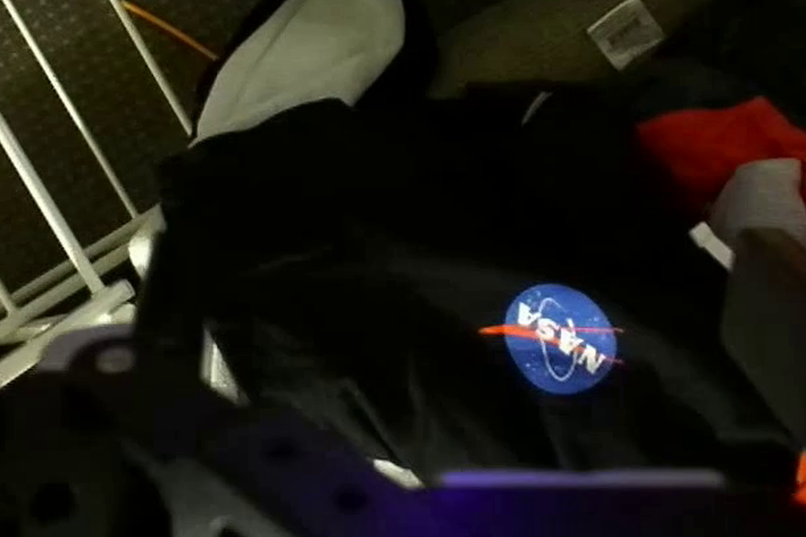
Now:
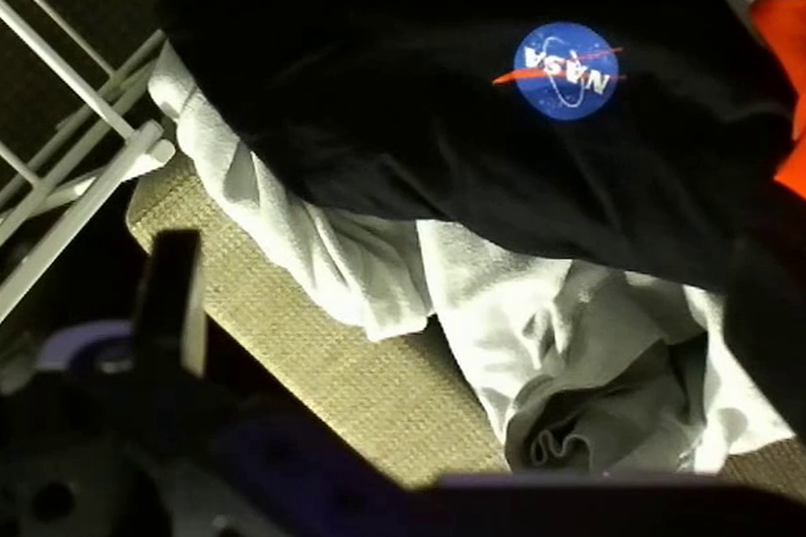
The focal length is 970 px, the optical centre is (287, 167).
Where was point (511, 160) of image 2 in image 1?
[481, 421]
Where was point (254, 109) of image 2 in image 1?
[225, 295]
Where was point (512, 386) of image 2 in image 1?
out of view
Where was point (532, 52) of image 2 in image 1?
[527, 309]
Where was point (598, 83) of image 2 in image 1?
[592, 361]
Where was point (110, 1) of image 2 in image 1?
[157, 145]
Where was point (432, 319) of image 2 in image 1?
out of view
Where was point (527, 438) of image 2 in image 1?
out of view
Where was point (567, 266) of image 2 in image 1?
out of view
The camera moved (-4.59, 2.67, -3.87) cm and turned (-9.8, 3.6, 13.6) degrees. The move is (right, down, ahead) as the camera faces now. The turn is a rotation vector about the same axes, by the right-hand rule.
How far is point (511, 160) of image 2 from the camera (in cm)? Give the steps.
Match in image 1: (481, 421)
Lens distortion: small
With the camera's turn undone = (481, 421) rotated by (9.8, -3.6, -13.6) degrees = (448, 206)
Disparity in x = 448 − 511 = -63 px
Pixels from centre = 448 − 287 = 161 px
Depth = (focal length × move right − pixels from centre × move ahead) / disparity = (970 × (-4.59) − 161 × (-3.87)) / (-63) = (-4452.3 − (-623.07)) / (-63) = -3829.23 / (-63) = 60.8 cm
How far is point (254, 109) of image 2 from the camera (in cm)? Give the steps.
Match in image 1: (225, 295)
Lens distortion: small
With the camera's turn undone = (225, 295) rotated by (9.8, -3.6, -13.6) degrees = (177, 148)
Disparity in x = 177 − 254 = -77 px
Pixels from centre = 177 − 287 = -110 px
Depth = (focal length × move right − pixels from centre × move ahead) / disparity = (970 × (-4.59) − (-110) × (-3.87)) / (-77) = (-4452.3 − 425.7) / (-77) = -4878 / (-77) = 63.4 cm
